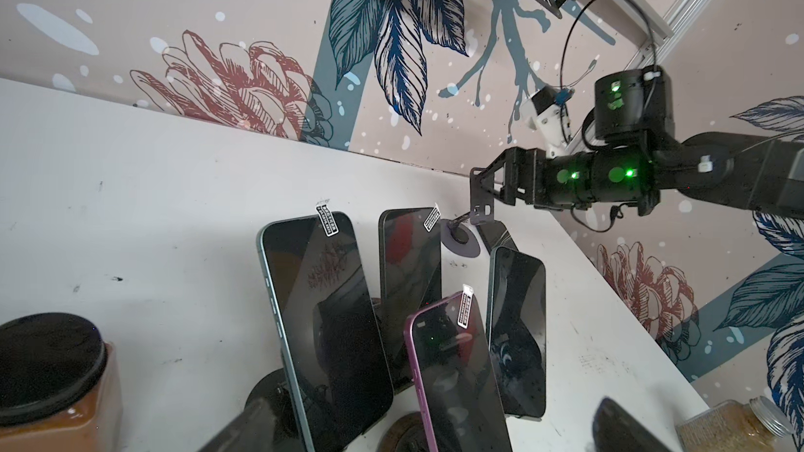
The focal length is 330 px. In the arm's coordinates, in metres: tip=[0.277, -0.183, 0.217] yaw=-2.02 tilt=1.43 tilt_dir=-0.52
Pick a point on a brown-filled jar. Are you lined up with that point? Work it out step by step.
Brown-filled jar: pixel (41, 411)
Spot straight below the gripper: below the image
Offset right in the image ≈ -0.124 m
Offset up in the image ≈ 0.023 m
Image right, in the arm's axes = (cos(yaw), sin(yaw)) = (cos(-2.02), sin(-2.02)) = (-0.434, -0.901)
Image up, in the arm's axes = (-sin(yaw), cos(yaw)) = (0.901, -0.434)
Move = offset right × image right + offset up × image up = -0.124 × (-0.434, -0.901) + 0.023 × (0.901, -0.434) = (0.075, 0.102) m
Target = tip + move = (0.277, -0.183) + (0.075, 0.102) = (0.352, -0.081) m
Length of the move = √(0.075² + 0.102²) = 0.127 m
Lined up (within 0.02 m)? 0.127 ≥ 0.02, so no
